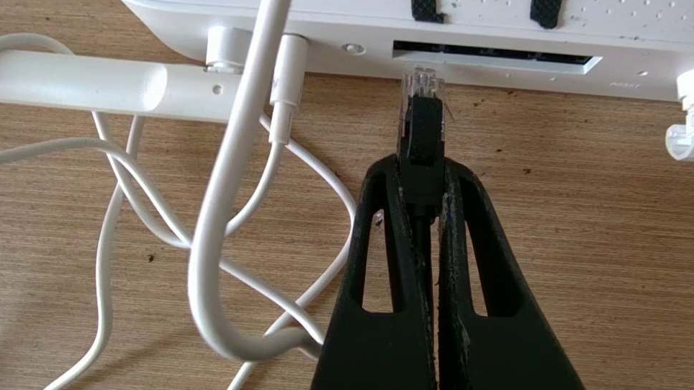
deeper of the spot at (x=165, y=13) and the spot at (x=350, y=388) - The spot at (x=165, y=13)
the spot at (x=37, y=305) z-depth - 16.2 cm
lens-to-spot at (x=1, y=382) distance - 16.0 cm
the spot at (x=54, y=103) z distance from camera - 14.4 cm
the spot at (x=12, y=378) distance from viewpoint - 16.0 cm
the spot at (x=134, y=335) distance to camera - 15.8 cm
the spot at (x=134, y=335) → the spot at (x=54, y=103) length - 7.7 cm
